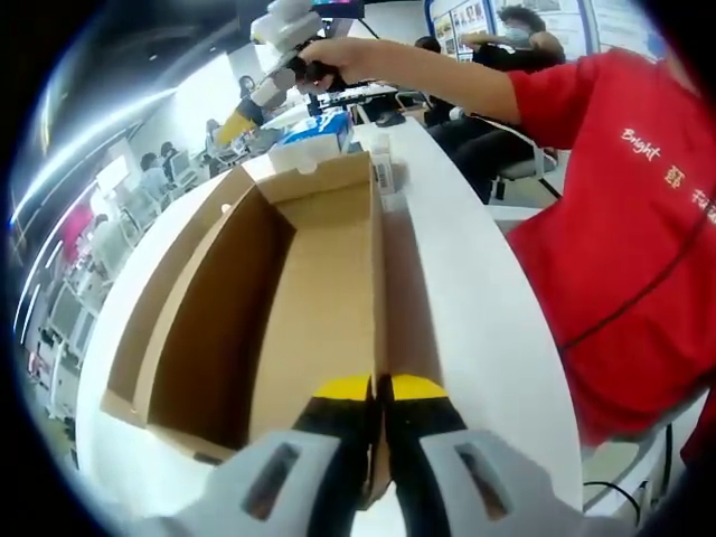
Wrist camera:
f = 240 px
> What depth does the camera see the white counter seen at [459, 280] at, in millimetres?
Around 220 mm.
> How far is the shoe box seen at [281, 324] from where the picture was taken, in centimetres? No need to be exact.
Around 22 cm.
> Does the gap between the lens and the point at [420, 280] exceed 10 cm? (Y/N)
Y.
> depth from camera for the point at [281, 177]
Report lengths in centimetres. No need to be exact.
Around 26 cm.
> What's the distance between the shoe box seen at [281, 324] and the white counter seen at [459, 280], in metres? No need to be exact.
Around 0.18 m.
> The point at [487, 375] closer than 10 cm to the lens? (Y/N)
N.
